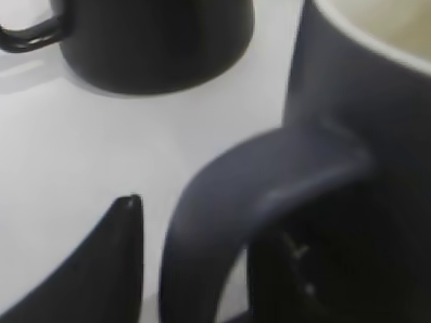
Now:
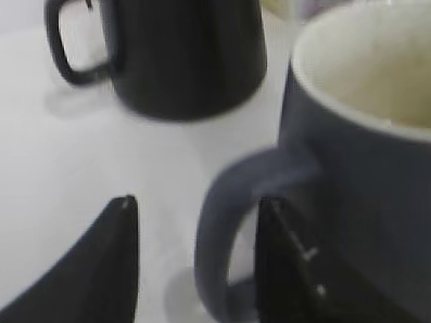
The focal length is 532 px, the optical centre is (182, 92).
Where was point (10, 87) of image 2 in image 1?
out of view
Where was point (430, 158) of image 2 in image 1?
out of view
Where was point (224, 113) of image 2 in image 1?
[202, 83]
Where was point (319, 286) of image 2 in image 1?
on the gripper
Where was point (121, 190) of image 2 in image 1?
[67, 186]
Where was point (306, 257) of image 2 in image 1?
on the gripper
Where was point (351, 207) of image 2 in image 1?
[420, 224]
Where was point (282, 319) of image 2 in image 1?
on the gripper
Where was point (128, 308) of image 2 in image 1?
on the gripper
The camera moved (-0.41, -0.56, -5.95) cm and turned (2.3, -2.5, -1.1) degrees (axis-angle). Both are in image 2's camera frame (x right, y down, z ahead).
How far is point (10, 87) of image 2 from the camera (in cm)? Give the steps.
Same point in image 1: out of view, so can't triangulate
Estimated depth ≈ 34.0 cm
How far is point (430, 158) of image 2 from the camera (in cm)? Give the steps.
Same point in image 1: out of view, so can't triangulate
Estimated depth ≈ 12.1 cm
